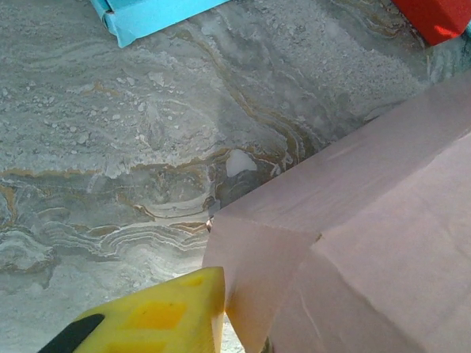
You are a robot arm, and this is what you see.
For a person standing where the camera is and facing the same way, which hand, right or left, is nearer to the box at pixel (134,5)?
left
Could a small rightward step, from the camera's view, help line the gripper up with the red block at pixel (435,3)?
yes
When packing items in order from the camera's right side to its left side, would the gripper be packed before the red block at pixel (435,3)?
no
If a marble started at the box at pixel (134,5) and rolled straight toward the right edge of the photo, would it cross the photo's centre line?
yes
